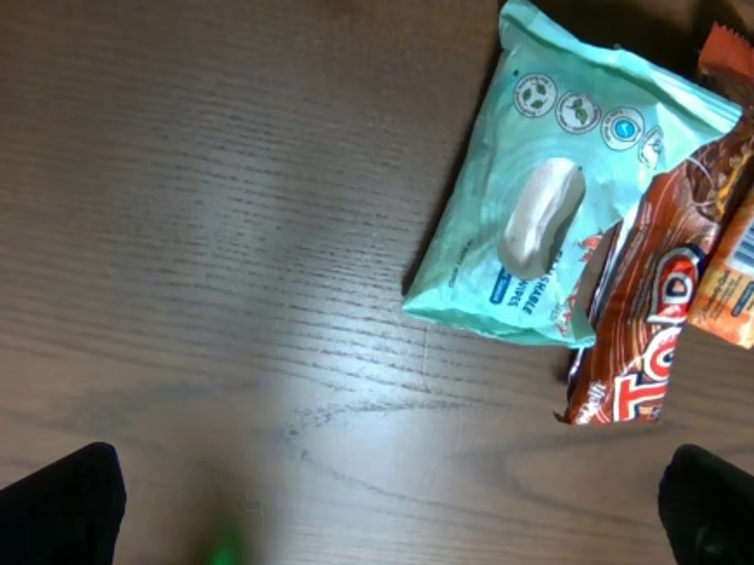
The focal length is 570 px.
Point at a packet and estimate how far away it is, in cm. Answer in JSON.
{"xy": [591, 120], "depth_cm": 17.8}
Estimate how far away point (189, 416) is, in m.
0.279
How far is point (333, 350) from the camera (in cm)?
26.3
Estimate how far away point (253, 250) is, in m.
0.237
